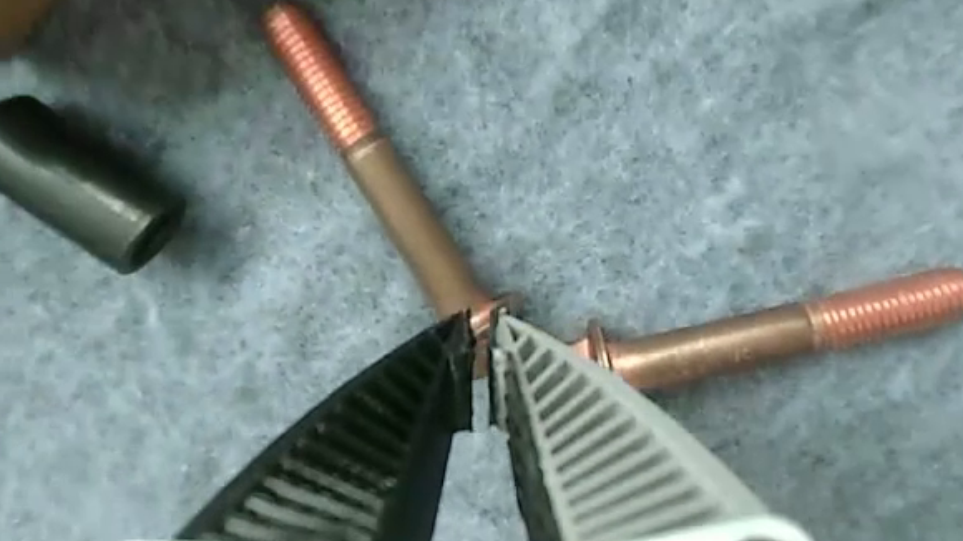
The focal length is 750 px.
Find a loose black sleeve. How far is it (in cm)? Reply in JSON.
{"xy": [75, 185], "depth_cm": 13.2}
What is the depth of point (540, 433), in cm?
10.0
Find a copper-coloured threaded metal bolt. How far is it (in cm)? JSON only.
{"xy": [386, 181], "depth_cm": 13.3}
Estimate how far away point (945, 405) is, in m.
0.142
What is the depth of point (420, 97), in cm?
13.7
